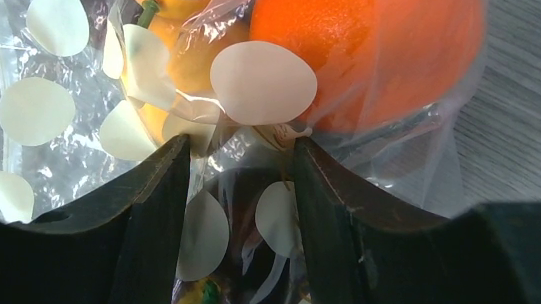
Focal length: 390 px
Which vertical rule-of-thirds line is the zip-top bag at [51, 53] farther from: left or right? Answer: Right.
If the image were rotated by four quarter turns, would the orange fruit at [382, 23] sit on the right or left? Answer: Right.
